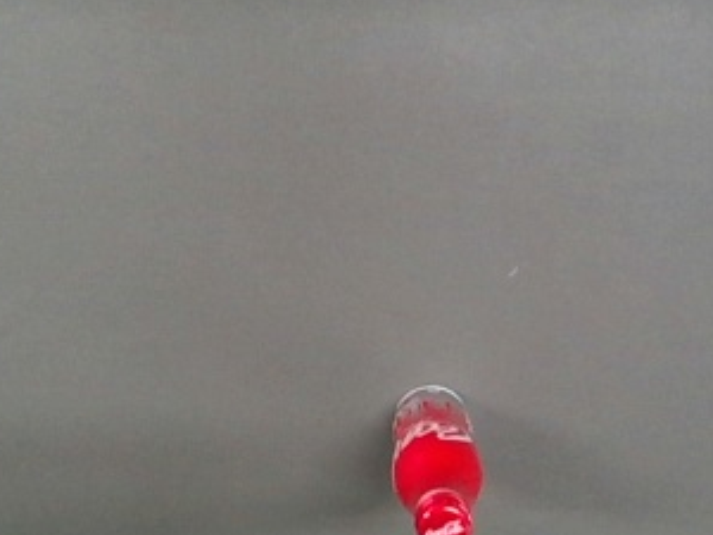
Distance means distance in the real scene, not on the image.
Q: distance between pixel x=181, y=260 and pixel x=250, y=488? They're about 0.164 m apart.
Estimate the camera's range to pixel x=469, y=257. The depth is 0.629 m.
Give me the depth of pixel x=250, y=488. Estimated at 0.654 m.
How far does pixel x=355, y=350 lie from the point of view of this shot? Close to 0.639 m.
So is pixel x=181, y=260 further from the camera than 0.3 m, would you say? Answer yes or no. Yes
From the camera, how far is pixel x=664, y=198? 0.616 m from the camera.
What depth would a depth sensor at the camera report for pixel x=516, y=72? I'd estimate 0.609 m.
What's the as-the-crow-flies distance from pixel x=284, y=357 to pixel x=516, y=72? It comes to 0.245 m.
